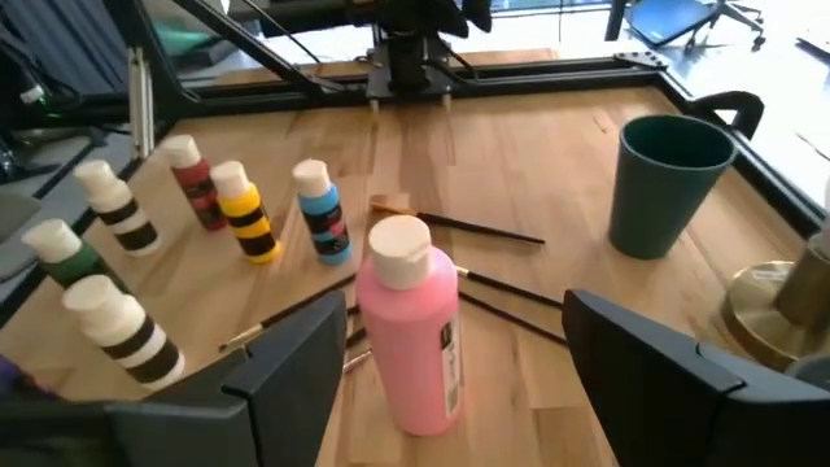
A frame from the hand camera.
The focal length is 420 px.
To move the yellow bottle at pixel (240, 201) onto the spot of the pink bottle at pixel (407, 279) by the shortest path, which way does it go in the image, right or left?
Right
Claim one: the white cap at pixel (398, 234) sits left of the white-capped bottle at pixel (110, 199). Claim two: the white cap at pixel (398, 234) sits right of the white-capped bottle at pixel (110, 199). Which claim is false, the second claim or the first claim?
The first claim
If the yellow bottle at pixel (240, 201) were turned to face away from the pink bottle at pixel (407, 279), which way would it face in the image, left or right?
Left
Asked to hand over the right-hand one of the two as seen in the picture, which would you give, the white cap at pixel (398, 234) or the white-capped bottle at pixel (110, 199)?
The white cap
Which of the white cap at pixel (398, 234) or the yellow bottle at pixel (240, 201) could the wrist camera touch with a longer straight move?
The yellow bottle
